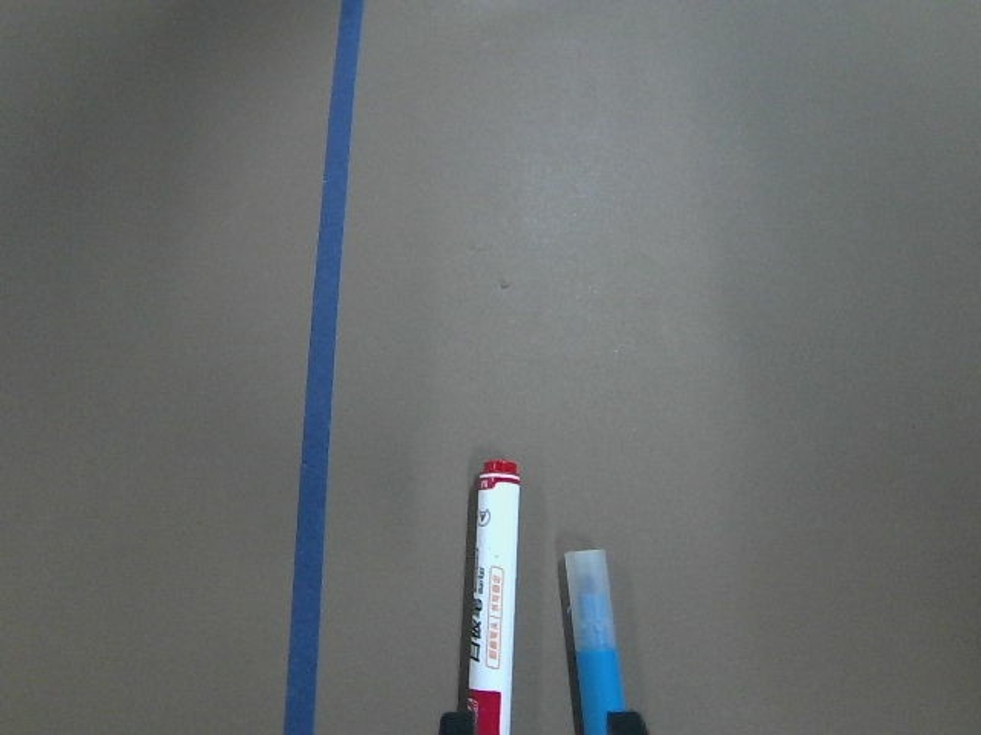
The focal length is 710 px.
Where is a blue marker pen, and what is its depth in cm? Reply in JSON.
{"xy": [598, 662], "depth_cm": 25.4}
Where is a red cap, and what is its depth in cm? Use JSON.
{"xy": [495, 466], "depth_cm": 27.2}
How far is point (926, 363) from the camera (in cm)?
33.0
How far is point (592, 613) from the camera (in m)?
0.260
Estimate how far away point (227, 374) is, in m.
0.276
